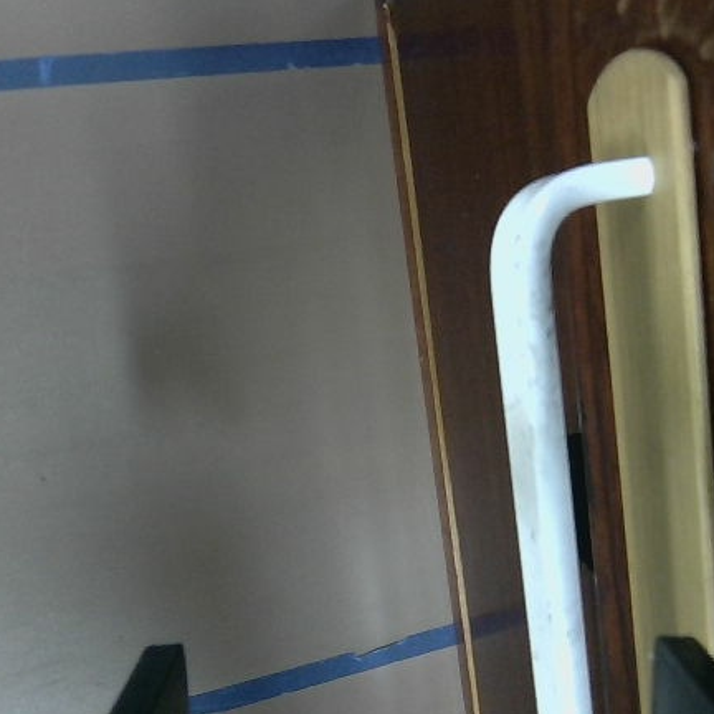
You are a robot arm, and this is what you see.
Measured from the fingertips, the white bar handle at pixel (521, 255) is 8.5cm away.
